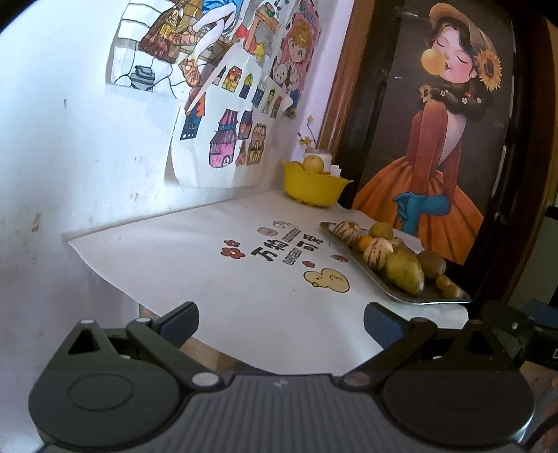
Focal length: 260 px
**Question:** Determine whether point (232, 241) is positioned farther from the camera than point (378, 74). (yes/no)
**Answer:** No.

**Question:** From the camera, how far is point (254, 342)? Reply in plain English.
**Answer:** Roughly 190 millimeters.

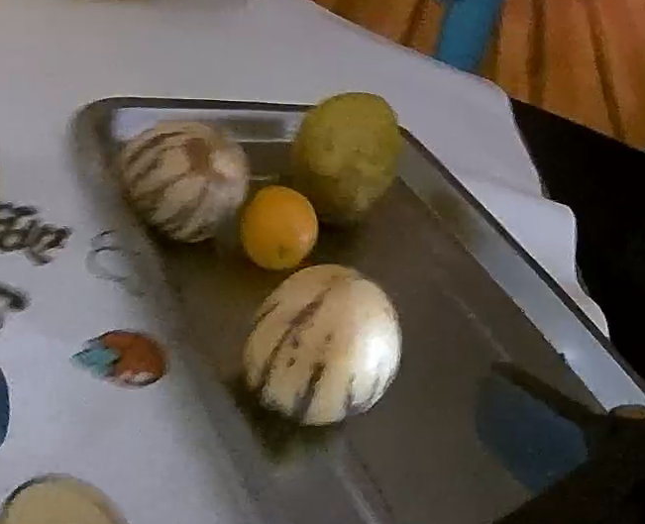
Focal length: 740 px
**Question:** Determine whether point (454, 472) is positioned farther from the camera than point (585, 329). (yes/no)
**Answer:** No.

**Question:** From the camera, how far is point (287, 8)? Reply in plain English.
**Answer:** Roughly 597 millimeters.

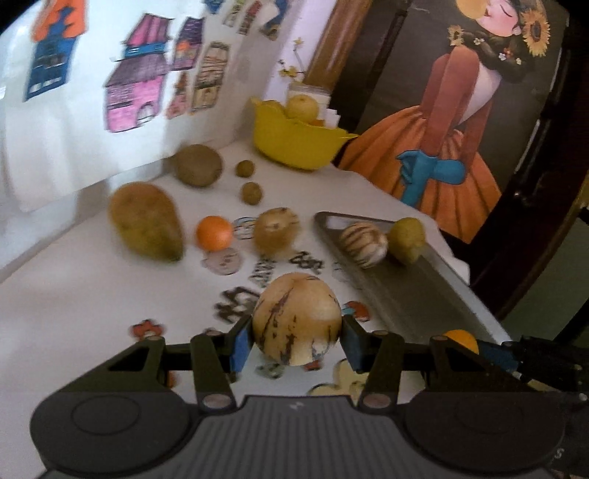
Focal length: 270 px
**Question:** Determine whether point (272, 65) is positioned farther from the camera than point (306, 227). (yes/no)
**Answer:** Yes.

**Question:** From the camera, how far is point (79, 302)? Reply in plain English.
**Answer:** Roughly 135 millimeters.

